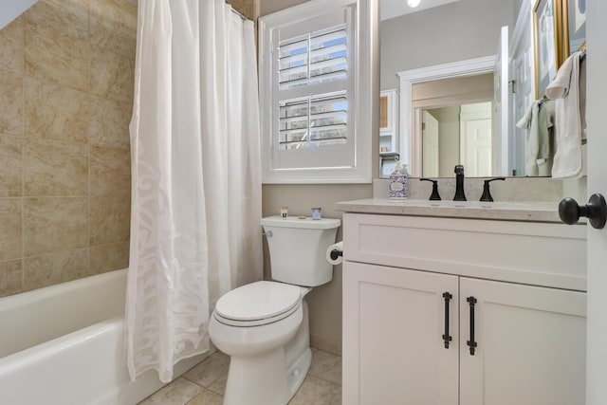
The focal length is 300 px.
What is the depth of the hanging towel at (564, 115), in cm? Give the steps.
Edges: (565, 60), (566, 178)
Actual size ≈ 34.1 cm
Apparent size = √((566 - 565)² + (178 - 60)²) = 118 px
Depth = focal length × actual size / apparent size = 300 × 34.1 / 118 = 86.7 cm
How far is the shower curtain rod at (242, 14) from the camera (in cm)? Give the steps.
Edges: (231, 6), (250, 20)
Actual size ≈ 14.7 cm
Apparent size = √((250 - 231)² + (20 - 6)²) = 24 px
Depth = focal length × actual size / apparent size = 300 × 14.7 / 24 = 183.8 cm
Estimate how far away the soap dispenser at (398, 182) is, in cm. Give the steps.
Edges: (399, 160), (398, 198)
Actual size ≈ 19.2 cm
Apparent size = √((399 - 398)² + (198 - 160)²) = 38 px
Depth = focal length × actual size / apparent size = 300 × 19.2 / 38 = 151.6 cm
